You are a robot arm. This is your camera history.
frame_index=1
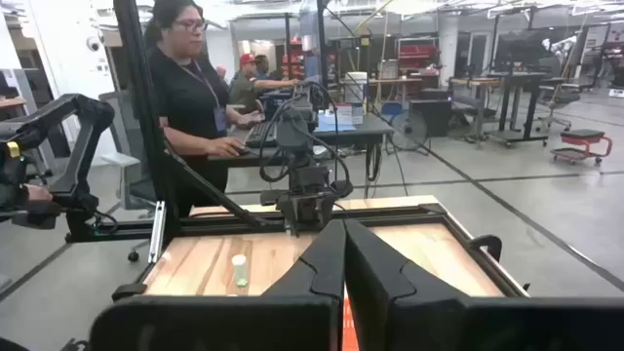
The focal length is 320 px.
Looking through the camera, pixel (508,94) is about 14.0 feet away.
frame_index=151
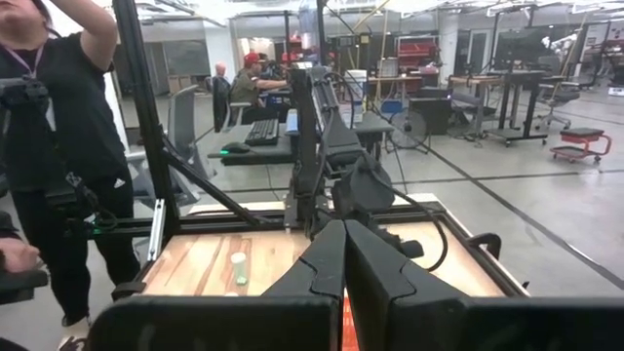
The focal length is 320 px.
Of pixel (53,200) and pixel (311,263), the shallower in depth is pixel (311,263).
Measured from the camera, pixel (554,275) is 6.4 feet away.
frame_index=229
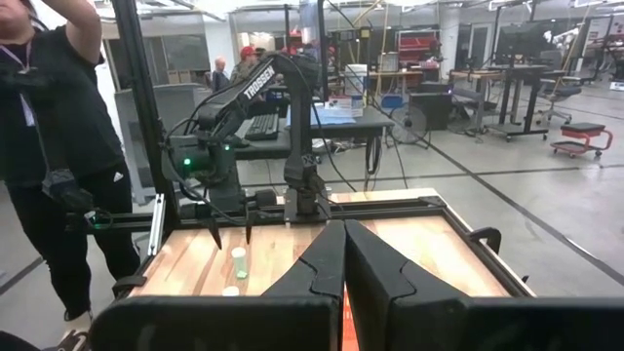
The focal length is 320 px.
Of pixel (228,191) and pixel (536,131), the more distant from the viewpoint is pixel (536,131).
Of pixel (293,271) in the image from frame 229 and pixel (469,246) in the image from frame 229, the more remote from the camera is pixel (469,246) in the image from frame 229.
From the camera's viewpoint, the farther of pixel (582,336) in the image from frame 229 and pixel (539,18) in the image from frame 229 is pixel (539,18) in the image from frame 229.
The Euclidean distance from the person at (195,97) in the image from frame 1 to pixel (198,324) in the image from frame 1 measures 4.1 feet.
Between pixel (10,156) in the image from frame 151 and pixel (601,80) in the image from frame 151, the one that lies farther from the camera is pixel (601,80) in the image from frame 151.
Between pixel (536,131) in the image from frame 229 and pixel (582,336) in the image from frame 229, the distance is 16.9 feet.
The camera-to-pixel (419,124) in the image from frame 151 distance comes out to 14.4 feet.
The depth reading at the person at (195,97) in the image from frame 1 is 3.8 feet.
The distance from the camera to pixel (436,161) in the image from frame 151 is 12.9 feet.
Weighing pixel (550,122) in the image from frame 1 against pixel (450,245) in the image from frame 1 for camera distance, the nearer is pixel (450,245) in the image from frame 1.
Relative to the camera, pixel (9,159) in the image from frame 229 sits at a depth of 2.9 feet.
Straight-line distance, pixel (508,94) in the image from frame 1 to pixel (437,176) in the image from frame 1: 6.1 feet.
